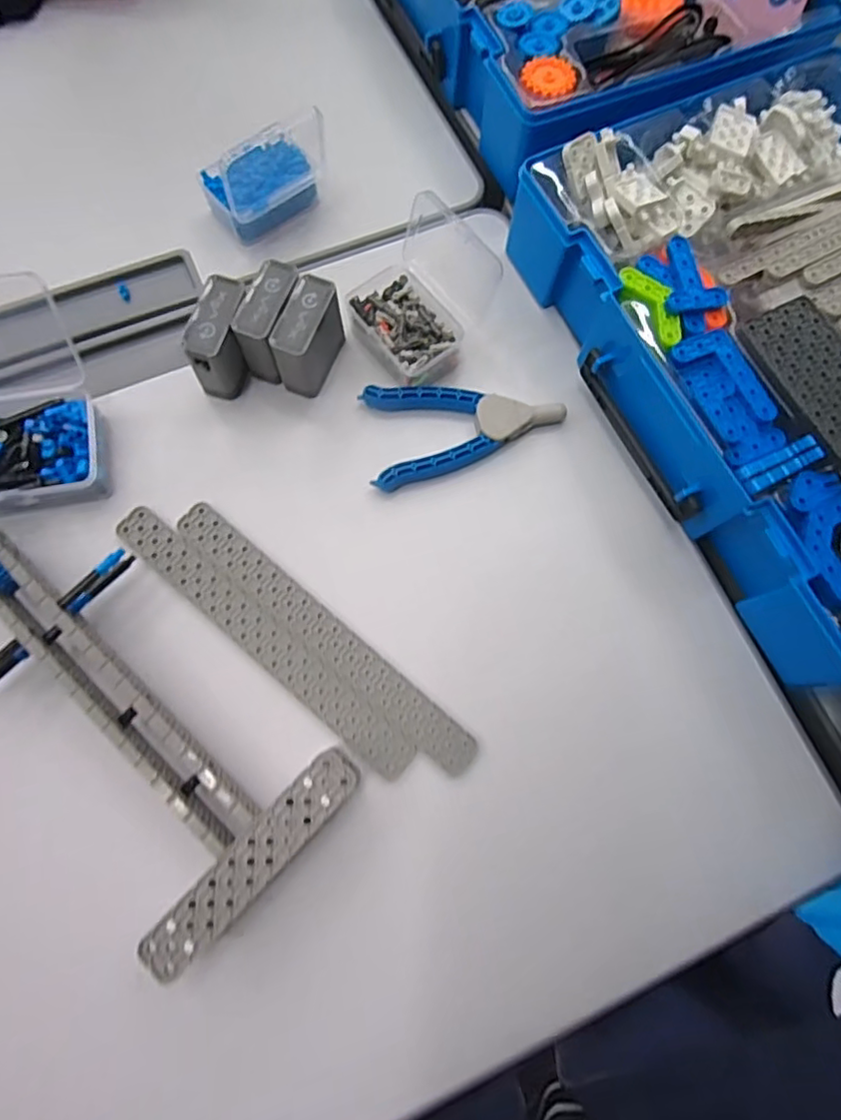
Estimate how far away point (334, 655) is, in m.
0.344
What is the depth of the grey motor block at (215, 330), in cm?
37.4
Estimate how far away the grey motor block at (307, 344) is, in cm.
37.7
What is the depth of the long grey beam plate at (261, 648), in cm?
34.5
